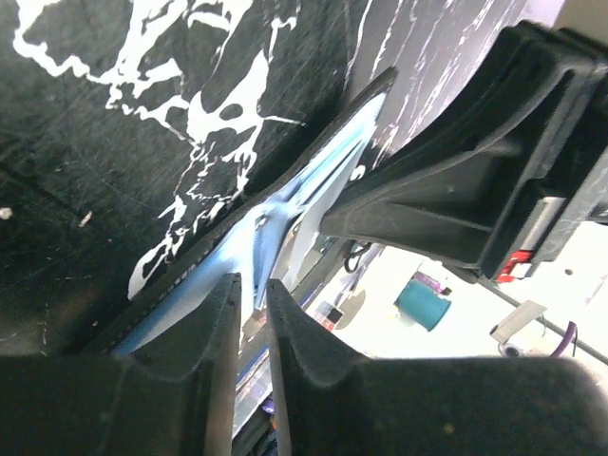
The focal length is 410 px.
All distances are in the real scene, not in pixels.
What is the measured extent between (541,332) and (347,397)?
101.9cm

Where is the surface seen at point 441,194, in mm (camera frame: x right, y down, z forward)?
(64, -16, 203)

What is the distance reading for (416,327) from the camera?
269.8 cm

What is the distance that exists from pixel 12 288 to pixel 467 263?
196 millimetres

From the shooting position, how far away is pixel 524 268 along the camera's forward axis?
20.0cm

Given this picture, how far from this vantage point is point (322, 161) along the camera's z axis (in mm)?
155

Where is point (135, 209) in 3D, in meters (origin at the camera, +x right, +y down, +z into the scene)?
(-0.038, -0.004, 0.088)

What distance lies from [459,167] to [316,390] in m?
0.169

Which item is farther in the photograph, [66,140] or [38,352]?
[38,352]

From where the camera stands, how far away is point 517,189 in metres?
0.185

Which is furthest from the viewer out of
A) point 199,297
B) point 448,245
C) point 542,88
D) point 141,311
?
point 448,245

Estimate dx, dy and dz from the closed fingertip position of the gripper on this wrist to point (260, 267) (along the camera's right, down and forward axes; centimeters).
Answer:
(0.1, -0.3, 2.2)

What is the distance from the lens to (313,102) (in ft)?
0.459

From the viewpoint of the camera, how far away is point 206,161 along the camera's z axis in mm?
102

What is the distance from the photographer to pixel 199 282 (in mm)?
126

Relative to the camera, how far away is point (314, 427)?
5.2 centimetres

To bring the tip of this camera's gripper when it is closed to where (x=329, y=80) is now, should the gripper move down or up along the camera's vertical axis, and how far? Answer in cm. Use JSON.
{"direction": "up", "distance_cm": 6.9}

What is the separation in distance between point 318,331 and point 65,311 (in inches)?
2.27

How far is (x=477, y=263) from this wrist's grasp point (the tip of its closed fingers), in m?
0.122

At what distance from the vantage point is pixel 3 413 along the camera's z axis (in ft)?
0.091

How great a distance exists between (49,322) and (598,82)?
194 mm

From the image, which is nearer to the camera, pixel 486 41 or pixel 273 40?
pixel 273 40

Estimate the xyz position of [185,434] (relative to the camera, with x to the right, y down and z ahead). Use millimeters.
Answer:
(-16, 27, 53)

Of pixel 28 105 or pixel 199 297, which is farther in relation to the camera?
pixel 199 297

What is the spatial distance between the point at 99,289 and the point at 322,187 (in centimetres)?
10.6

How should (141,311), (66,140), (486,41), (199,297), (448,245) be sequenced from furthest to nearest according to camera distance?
(486,41) → (448,245) → (199,297) → (141,311) → (66,140)

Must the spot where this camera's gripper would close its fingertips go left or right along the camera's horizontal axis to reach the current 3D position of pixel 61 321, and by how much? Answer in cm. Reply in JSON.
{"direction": "left", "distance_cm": 3.6}
